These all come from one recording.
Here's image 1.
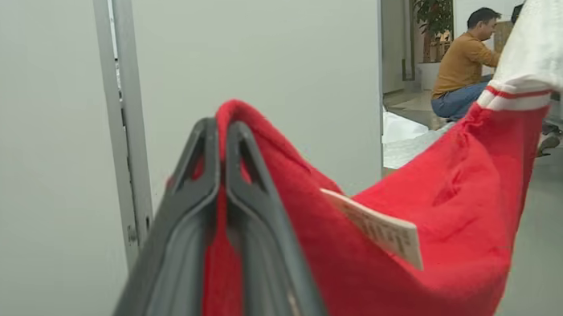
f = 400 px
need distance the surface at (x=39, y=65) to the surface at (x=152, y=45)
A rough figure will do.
approx 19 cm
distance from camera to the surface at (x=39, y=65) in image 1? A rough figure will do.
Approximately 51 cm.
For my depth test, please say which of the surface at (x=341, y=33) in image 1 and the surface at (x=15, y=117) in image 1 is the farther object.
The more distant is the surface at (x=341, y=33) in image 1.
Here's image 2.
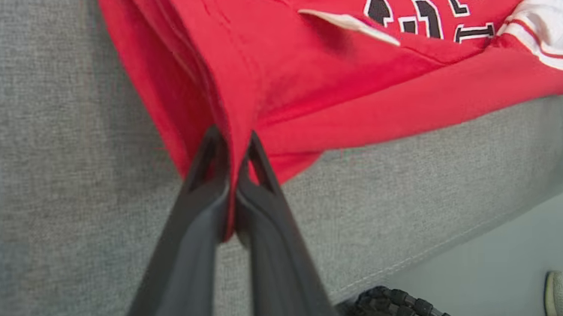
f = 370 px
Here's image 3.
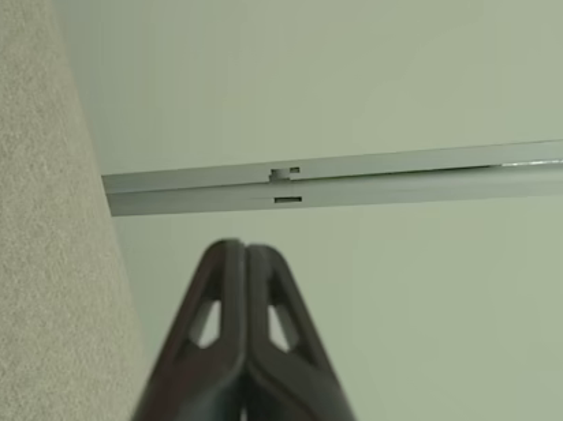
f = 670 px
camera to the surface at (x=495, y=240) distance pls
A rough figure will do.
74 cm or so.
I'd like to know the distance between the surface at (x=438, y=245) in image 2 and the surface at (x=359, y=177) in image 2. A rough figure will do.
Best guess: 9 cm.
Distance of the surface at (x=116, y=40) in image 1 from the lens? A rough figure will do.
59 cm.
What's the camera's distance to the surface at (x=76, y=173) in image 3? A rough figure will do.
It's about 35 cm away.
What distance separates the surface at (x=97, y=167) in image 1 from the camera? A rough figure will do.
Roughly 63 cm from the viewpoint.
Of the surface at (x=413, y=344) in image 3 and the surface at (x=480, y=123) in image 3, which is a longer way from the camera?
The surface at (x=413, y=344) in image 3 sits farther back.
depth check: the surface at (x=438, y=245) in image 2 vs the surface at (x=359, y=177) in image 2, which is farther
I'd go with the surface at (x=438, y=245) in image 2.
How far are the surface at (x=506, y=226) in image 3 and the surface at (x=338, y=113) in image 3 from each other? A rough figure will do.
Approximately 22 cm.
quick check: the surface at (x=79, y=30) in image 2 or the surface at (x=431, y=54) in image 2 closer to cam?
the surface at (x=79, y=30) in image 2
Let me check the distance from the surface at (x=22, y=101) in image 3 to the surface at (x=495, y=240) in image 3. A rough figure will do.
~58 cm
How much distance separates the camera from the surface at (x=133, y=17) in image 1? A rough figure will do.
Approximately 60 cm.
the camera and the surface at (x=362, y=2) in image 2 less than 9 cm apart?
No.
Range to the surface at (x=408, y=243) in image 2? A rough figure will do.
Close to 24 cm.
